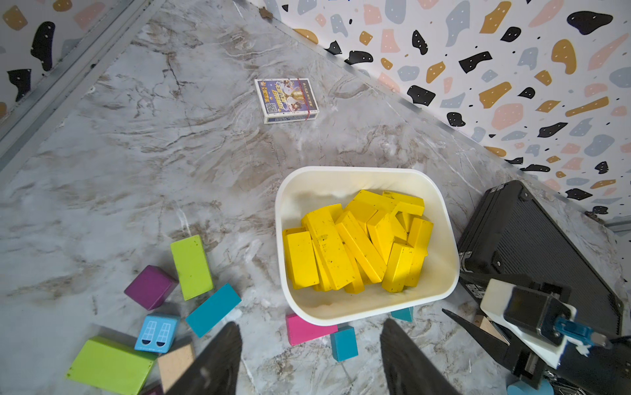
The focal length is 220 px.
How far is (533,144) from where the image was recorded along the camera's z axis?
1.588 ft

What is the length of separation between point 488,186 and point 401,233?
0.29 meters

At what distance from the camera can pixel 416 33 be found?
1.204 ft

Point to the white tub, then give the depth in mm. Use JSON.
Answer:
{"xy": [362, 170], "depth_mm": 283}

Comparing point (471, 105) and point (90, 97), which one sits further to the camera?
point (471, 105)

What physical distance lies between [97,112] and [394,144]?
422 millimetres

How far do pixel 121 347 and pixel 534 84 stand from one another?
0.68m

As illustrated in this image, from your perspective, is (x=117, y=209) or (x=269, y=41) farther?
(x=269, y=41)

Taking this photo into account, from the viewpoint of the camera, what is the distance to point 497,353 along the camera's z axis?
9.10 inches

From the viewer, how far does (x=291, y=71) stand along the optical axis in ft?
1.19

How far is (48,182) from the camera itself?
0.746ft

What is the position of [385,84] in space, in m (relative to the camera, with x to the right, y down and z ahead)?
(0.151, -0.232, 0.452)

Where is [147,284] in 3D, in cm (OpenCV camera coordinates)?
(-15.5, 6.9, 20.8)

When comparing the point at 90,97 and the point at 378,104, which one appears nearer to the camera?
the point at 90,97

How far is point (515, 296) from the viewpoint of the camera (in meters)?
0.18

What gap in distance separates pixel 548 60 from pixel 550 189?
1.145 feet

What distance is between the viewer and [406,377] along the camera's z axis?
0.225 ft

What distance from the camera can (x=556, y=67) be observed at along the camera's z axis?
359 millimetres
